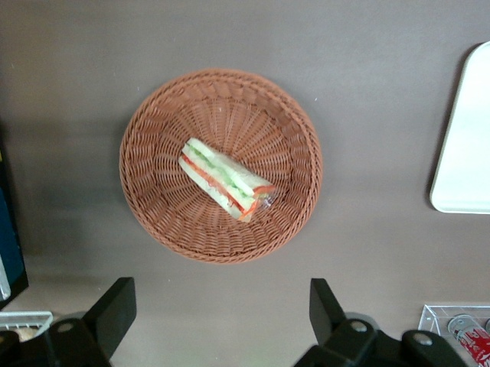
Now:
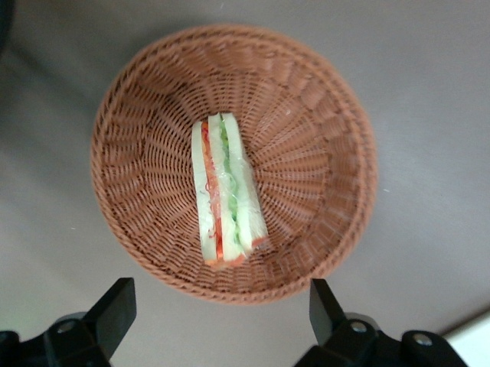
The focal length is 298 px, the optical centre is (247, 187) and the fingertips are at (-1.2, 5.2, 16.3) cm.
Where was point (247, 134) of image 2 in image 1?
[210, 140]
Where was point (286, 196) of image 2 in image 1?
[262, 154]
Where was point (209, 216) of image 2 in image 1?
[222, 196]
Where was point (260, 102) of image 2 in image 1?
[201, 117]
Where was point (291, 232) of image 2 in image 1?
[285, 172]
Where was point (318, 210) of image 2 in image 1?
[287, 146]
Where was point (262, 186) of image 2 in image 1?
[244, 160]
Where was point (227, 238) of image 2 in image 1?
[239, 199]
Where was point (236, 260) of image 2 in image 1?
[252, 205]
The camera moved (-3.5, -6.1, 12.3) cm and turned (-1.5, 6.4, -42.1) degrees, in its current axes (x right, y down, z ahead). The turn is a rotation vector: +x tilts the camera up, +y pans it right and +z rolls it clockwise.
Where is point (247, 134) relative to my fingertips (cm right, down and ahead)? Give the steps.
Match in image 1: (210, 140)
Lens distortion: small
Without the rotation = (210, 140) rotated by (1.5, -6.4, 42.1) degrees = (223, 107)
Disparity in y = 107 - 134 = -27 px
Pixels from centre = 107 - 187 = -80 px
Depth = (focal length * move down - pixels from centre * move ahead) / disparity = (298 * (-6.1) - (-80) * 12.3) / (-27) = (-1817.8 - (-984)) / (-27) = -833.8 / (-27) = 30.9 cm
Right of the camera = (x - centre x) * depth / focal length = (247 - 247) * 30.9 / 298 = 0.0 cm
Down from the camera = (y - centre y) * depth / focal length = (134 - 187) * 30.9 / 298 = -5.5 cm
From the fingertips = (right, down, depth) - fingertips = (0.0, -5.5, 30.9) - (-1.2, 5.2, 16.3) = (1.2, -10.7, 14.6) cm
Is that point where the fingertips would close? no
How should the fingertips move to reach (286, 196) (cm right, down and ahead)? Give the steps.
Match in image 1: (262, 154)
Lens distortion: small
Without the rotation = (262, 154) rotated by (1.5, -6.4, 42.1) degrees = (253, 154)
Disparity in y = 154 - 196 = -42 px
Pixels from centre = 154 - 187 = -33 px
Depth = (focal length * move down - pixels from centre * move ahead) / disparity = (298 * (-6.1) - (-33) * 12.3) / (-42) = (-1817.8 - (-405.9)) / (-42) = -1411.9 / (-42) = 33.6 cm
Right of the camera = (x - centre x) * depth / focal length = (286 - 247) * 33.6 / 298 = 4.4 cm
Down from the camera = (y - centre y) * depth / focal length = (196 - 187) * 33.6 / 298 = 1.0 cm
From the fingertips = (right, down, depth) - fingertips = (4.4, 1.0, 33.6) - (-1.2, 5.2, 16.3) = (5.6, -4.2, 17.3) cm
Is that point where the fingertips would close? no
